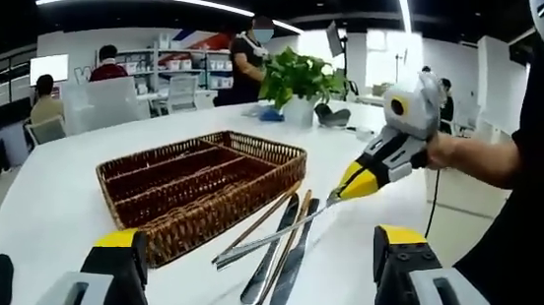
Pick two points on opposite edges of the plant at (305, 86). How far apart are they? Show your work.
True span ≈ 26.9 cm
Edge pixels: (266, 72), (330, 96)
Apparent span = √((330 - 266)² + (96 - 72)²) = 68 px
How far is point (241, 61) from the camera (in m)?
1.58
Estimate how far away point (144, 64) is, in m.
3.87
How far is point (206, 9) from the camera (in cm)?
383.6
